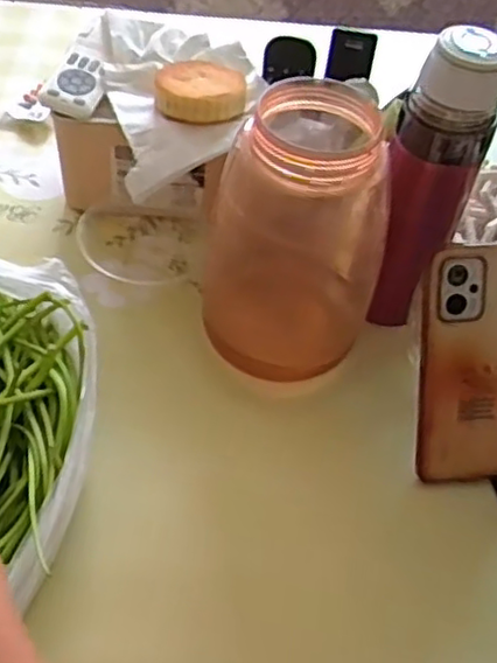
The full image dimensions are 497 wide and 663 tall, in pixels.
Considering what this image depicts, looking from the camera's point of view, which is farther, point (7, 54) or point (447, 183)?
point (7, 54)

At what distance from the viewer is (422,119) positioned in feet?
1.591

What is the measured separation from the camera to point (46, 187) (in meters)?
0.685

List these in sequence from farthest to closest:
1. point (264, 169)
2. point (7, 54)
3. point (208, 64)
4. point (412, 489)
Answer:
point (7, 54)
point (208, 64)
point (412, 489)
point (264, 169)

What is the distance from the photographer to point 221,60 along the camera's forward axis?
2.078ft

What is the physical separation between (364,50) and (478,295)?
24.7 cm

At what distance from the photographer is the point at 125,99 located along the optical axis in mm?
603

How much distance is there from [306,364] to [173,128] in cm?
21.5

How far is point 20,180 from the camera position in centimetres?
68.6

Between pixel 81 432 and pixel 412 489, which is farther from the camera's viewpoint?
pixel 412 489

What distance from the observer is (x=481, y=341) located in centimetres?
49.0

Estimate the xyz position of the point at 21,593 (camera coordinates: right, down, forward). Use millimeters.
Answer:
(-128, 147, 408)

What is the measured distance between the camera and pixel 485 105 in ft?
1.551

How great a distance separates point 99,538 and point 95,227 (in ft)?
0.921

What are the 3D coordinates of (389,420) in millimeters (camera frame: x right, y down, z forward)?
(103, 65, 541)

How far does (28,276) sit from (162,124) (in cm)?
17.5

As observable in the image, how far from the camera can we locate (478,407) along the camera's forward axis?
1.664ft

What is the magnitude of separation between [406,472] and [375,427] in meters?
0.039

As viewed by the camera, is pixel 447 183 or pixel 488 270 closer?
pixel 488 270

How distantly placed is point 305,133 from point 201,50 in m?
0.170

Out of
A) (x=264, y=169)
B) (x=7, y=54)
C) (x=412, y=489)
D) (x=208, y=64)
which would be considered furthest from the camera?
(x=7, y=54)

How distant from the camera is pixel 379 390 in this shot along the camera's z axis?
0.556m

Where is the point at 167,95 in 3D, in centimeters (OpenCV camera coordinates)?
(-6.4, -18.6, 58.0)
